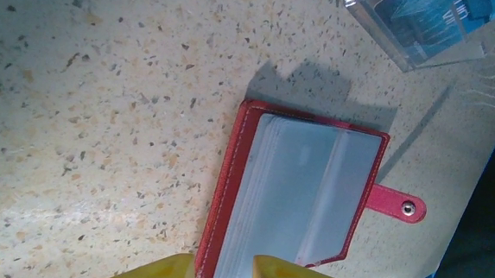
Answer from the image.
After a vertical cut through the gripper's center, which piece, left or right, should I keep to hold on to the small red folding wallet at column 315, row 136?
Right.
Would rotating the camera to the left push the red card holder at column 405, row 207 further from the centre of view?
Yes.
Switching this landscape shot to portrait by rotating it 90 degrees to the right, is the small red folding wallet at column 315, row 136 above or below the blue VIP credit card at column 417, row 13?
Above.
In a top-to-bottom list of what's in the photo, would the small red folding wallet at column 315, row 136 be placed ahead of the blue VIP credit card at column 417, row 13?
No.
